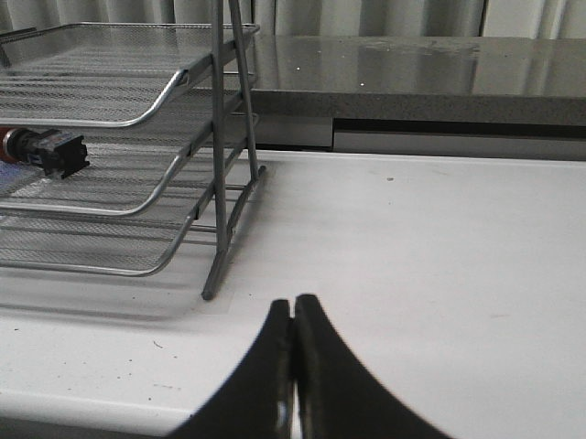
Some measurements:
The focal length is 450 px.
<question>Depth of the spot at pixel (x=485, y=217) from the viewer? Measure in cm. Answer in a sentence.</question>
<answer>Along the camera's viewing axis, the spot at pixel (x=485, y=217) is 51.9 cm out.</answer>
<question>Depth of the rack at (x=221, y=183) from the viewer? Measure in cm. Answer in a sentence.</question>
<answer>Along the camera's viewing axis, the rack at (x=221, y=183) is 41.7 cm out.</answer>
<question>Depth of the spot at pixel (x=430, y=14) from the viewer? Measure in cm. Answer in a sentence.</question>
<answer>Along the camera's viewing axis, the spot at pixel (x=430, y=14) is 121.5 cm out.</answer>
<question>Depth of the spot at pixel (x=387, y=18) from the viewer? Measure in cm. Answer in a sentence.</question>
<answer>Along the camera's viewing axis, the spot at pixel (x=387, y=18) is 128.1 cm out.</answer>
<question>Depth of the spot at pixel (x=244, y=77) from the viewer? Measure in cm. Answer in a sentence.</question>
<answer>Along the camera's viewing axis, the spot at pixel (x=244, y=77) is 49.1 cm out.</answer>
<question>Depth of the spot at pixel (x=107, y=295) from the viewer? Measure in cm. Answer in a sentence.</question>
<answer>Along the camera's viewing axis, the spot at pixel (x=107, y=295) is 40.0 cm out.</answer>
